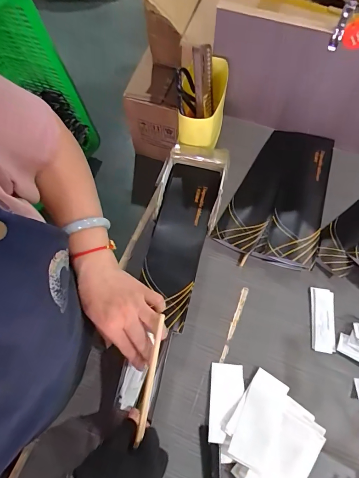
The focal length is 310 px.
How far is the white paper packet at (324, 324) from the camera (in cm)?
47.0
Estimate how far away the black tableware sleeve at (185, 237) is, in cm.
49.2
